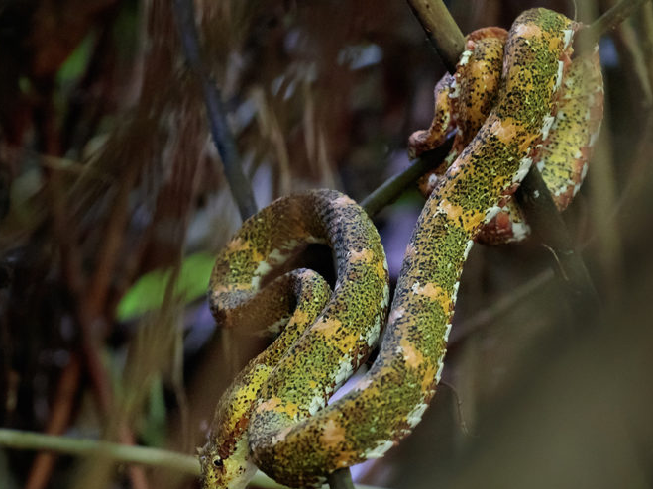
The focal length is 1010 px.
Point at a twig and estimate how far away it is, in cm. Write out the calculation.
Pixel: (556, 240)
Edge pixels: (525, 177), (595, 310)
Apparent size = sqrt((595 - 525)^2 + (310 - 177)^2) = 150 px
Real size: about 4.6 cm
Depth = focal length * real size / apparent size = 1010 * 4.6 / 150 = 31.0 cm
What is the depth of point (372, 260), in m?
0.317
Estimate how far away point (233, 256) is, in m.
0.369
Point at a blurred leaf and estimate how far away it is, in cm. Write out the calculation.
Pixel: (159, 285)
Edge pixels: (117, 310), (213, 264)
Apparent size = sqrt((213 - 117)^2 + (310 - 264)^2) = 106 px
Real size: about 4.9 cm
Depth = focal length * real size / apparent size = 1010 * 4.9 / 106 = 46.7 cm
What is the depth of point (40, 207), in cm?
45.4
